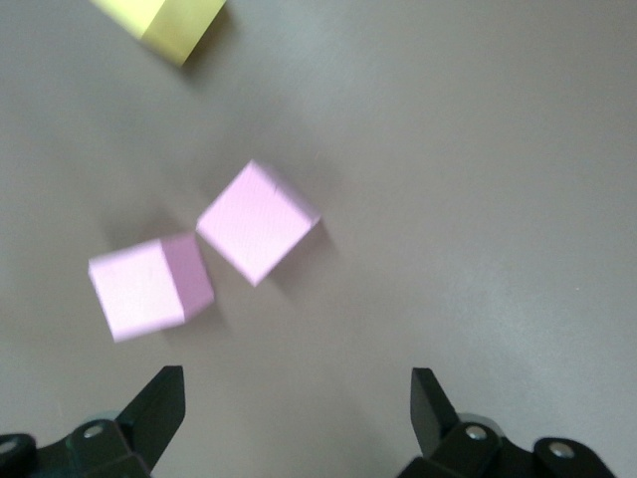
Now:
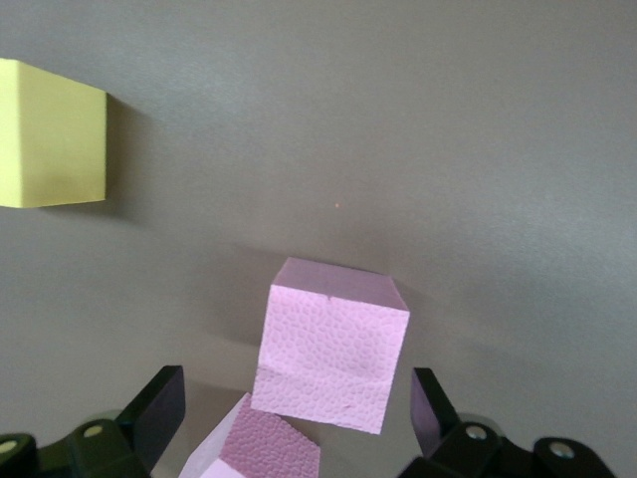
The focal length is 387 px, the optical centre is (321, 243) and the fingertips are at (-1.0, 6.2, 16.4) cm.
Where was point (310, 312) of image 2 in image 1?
[261, 191]
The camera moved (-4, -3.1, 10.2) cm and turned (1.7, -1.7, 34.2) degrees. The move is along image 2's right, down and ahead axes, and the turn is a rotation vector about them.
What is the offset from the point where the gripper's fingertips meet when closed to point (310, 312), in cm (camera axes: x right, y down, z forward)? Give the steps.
Match in image 1: (261, 191)
Lens distortion: small
Corrected for the turn = (261, 191) rotated by (-1.7, 1.7, -34.2) degrees = (257, 241)
Shift in y = 241 - 312 = -71 px
Pixels from centre = 241 - 243 = -2 px
Depth = (focal length * move down - pixels from centre * move ahead) / shift = (387 * (-3.1) - (-2) * 10.2) / (-71) = (-1199.7 - (-20.4)) / (-71) = -1179.3 / (-71) = 16.6 cm
Right of the camera = (x - centre x) * depth / focal length = (310 - 321) * 16.6 / 387 = -0.5 cm
Down from the camera = (y - centre y) * depth / focal length = (312 - 243) * 16.6 / 387 = 3.0 cm
From the fingertips = (right, down, depth) - fingertips = (-0.5, 3.0, 16.6) - (-1.0, 6.2, 16.4) = (0.5, -3.2, 0.2) cm
Would the fingertips close on that exact spot? no
